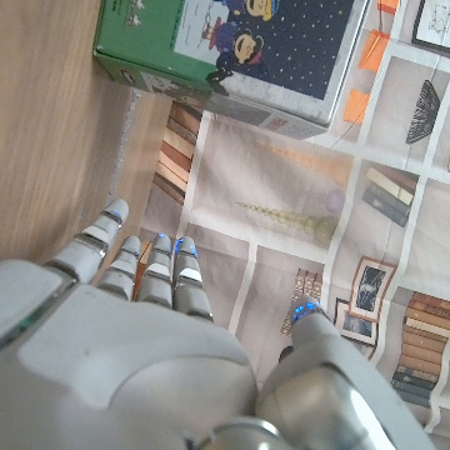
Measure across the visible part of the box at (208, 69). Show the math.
Actual size ~ 15.2 cm
Endpoints: (106, 69), (346, 69)
Apparent size = 346 - 106 = 240 px
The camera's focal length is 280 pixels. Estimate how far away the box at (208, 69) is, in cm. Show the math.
Distance from the camera = focal length * actual size / apparent size = 280 * 15.2 / 240 = 17.7 cm
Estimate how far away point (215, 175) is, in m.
0.55
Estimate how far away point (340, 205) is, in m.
0.55
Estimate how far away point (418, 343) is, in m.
0.58
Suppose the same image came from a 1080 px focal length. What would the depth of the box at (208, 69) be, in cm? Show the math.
Distance from the camera = focal length * actual size / apparent size = 1080 * 15.2 / 240 = 68.4 cm
